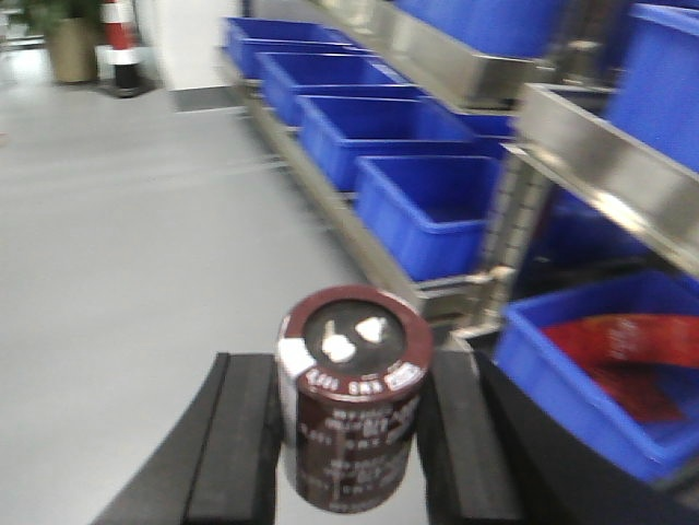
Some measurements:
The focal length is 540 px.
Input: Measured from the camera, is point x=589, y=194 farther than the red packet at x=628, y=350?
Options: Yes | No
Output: No
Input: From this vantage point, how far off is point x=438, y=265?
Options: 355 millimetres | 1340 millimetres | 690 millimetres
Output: 1340 millimetres
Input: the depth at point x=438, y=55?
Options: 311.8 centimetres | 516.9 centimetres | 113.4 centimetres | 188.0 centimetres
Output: 113.4 centimetres
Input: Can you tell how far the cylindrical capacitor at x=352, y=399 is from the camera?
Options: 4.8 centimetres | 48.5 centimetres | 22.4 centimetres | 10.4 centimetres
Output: 10.4 centimetres
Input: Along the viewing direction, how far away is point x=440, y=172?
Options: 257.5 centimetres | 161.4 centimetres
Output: 161.4 centimetres
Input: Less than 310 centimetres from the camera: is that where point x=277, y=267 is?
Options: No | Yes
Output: Yes
